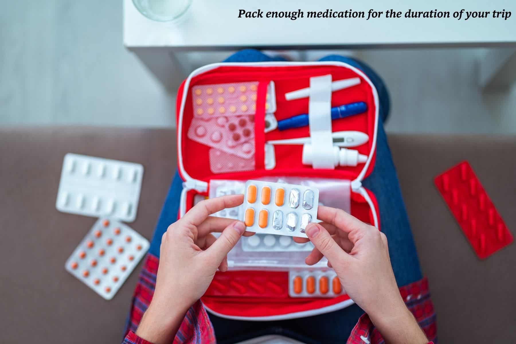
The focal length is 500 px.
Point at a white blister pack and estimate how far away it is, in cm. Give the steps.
Location: (99, 187)
Endpoints: (60, 182), (139, 192)
Size in pixels = √((139 - 60)² + (192 - 182)²) = 80 px
Real size ≈ 11.1 cm
Distance = focal length × real size / size in pixels = 500 × 11.1 / 80 = 69.4 cm
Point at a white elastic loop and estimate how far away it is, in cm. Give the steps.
Location: (320, 121)
Endpoints: (319, 76), (322, 168)
Size in pixels = √((322 - 319)² + (168 - 76)²) = 92 px
Real size ≈ 10.7 cm
Distance = focal length × real size / size in pixels = 500 × 10.7 / 92 = 58.2 cm
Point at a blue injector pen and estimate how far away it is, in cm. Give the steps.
Location: (334, 115)
Endpoints: (277, 125), (366, 105)
Size in pixels = √((366 - 277)² + (125 - 105)²) = 91 px
Real size ≈ 10.6 cm
Distance = focal length × real size / size in pixels = 500 × 10.6 / 91 = 58.2 cm
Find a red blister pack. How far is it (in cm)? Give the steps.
Location: (473, 209)
Endpoints: (449, 169), (498, 249)
Size in pixels = √((498 - 449)² + (249 - 169)²) = 94 px
Real size ≈ 12.5 cm
Distance = focal length × real size / size in pixels = 500 × 12.5 / 94 = 66.5 cm
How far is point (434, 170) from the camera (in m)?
0.682
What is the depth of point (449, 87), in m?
0.910
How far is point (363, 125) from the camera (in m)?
0.595
